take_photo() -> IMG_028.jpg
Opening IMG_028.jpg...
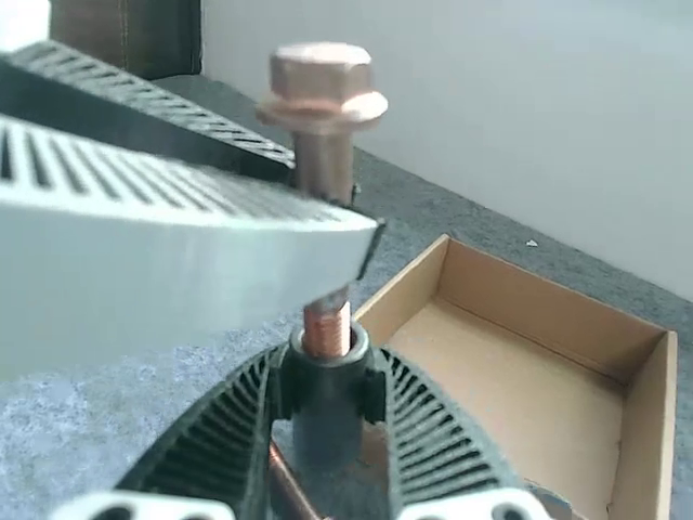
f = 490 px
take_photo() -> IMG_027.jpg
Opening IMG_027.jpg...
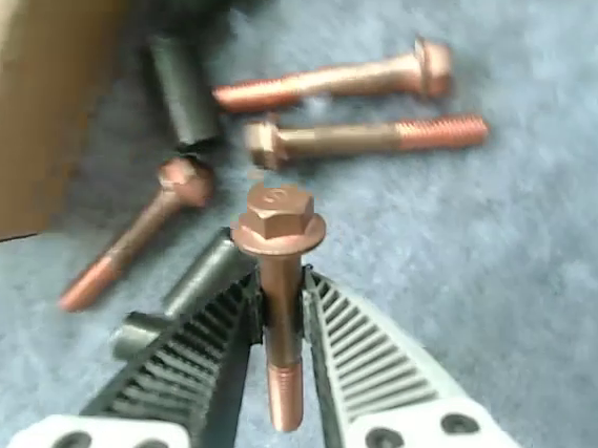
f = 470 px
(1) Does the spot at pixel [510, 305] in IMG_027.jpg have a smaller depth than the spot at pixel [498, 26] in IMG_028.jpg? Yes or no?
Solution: Yes.
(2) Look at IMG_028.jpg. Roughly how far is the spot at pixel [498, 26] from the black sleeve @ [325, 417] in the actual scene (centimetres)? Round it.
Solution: 42
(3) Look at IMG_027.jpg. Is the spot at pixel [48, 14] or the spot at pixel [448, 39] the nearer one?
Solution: spot at pixel [48, 14]
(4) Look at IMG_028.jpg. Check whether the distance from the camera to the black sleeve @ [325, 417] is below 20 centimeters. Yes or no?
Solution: Yes.
